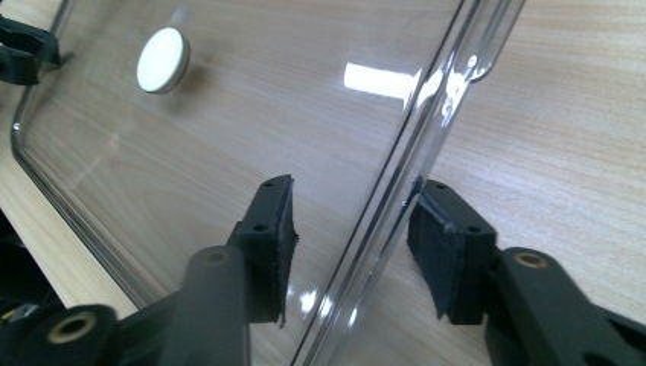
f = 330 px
> What's the camera depth reading for the spot at pixel [402, 150]?
12.2cm.
> What's the camera depth reading for the spot at pixel [483, 165]?
10.9cm.
> What's the camera depth reading for the spot at pixel [124, 95]?
21.5cm.
> What's the camera depth reading for the spot at pixel [121, 246]?
17.5cm.
> What's the camera depth reading for the spot at pixel [299, 34]?
16.3cm.
> What's the camera depth reading for the spot at pixel [191, 60]?
19.4cm.
> For this image, determine the depth of the spot at pixel [58, 22].
29.8cm.
